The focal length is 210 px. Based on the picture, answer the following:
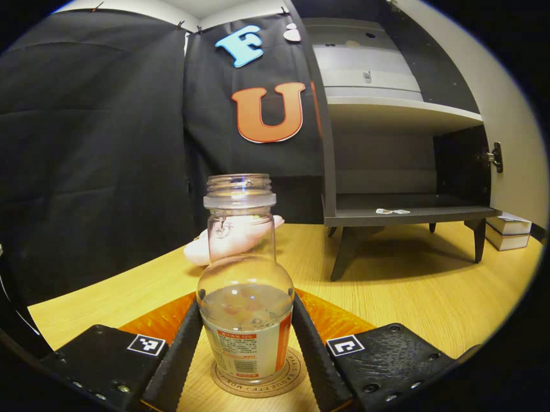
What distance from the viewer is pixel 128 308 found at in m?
0.244

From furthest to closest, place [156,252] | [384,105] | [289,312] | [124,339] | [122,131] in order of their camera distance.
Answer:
1. [156,252]
2. [122,131]
3. [384,105]
4. [289,312]
5. [124,339]

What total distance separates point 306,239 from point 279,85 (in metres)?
0.665

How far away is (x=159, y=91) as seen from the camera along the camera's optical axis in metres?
0.634

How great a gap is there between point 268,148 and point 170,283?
1.967 feet

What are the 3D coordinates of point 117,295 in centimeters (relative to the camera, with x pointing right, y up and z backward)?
(-29.8, -20.1, -27.3)

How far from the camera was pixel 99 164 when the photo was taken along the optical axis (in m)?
0.490

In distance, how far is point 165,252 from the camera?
72.7 cm

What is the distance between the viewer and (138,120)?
58.9cm

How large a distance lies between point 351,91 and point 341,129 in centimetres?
18.1

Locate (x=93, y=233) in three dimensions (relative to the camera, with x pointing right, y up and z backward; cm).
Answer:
(-60.3, -11.0, -48.2)

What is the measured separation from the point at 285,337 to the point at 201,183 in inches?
32.25

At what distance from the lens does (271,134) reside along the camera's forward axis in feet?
2.365

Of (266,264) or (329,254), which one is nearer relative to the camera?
(266,264)

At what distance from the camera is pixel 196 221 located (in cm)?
85.1

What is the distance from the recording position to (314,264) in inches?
16.72

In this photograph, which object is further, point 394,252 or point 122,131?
point 122,131

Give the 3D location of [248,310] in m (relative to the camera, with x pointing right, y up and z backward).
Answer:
(-0.012, -0.062, -0.093)

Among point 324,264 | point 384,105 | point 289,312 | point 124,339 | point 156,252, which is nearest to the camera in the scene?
point 124,339

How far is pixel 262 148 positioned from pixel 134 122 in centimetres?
51.7

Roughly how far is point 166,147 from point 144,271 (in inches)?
22.54

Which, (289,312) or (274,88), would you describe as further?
(274,88)

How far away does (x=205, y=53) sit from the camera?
0.720 metres
